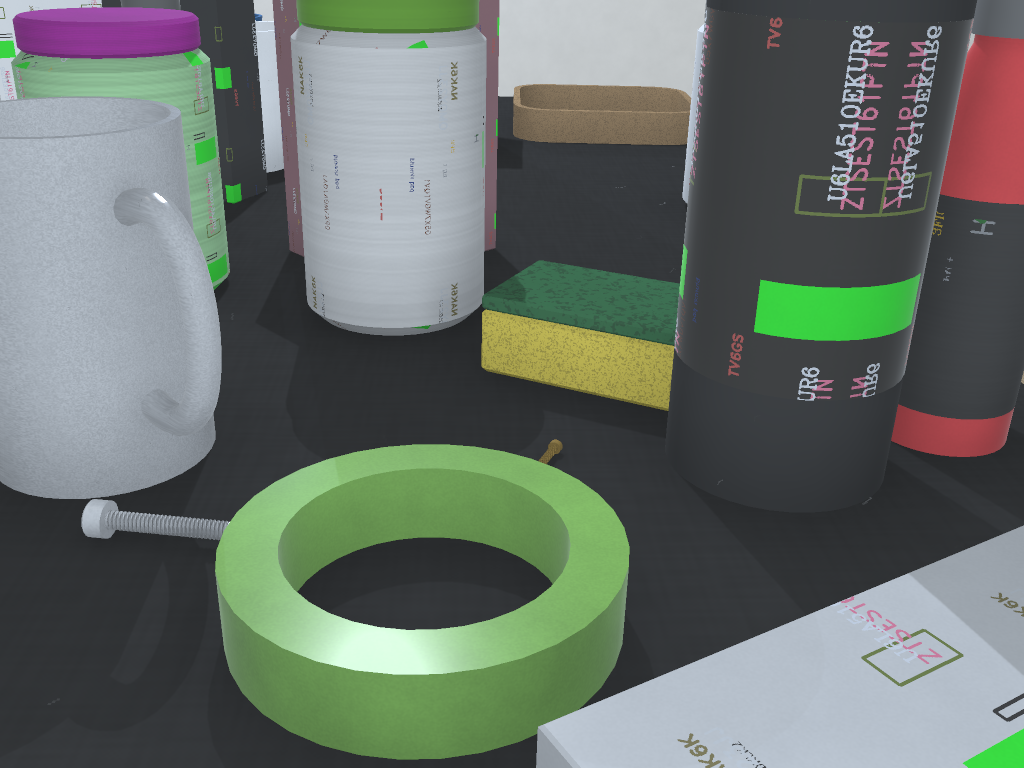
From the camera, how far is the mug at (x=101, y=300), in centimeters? From the look of it, the mug at (x=101, y=300) is 30.8cm from the camera.
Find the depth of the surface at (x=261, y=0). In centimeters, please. From the lens, the surface at (x=261, y=0) is about 291.1cm away.
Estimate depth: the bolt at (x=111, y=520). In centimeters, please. The bolt at (x=111, y=520) is at a depth of 30.7cm.
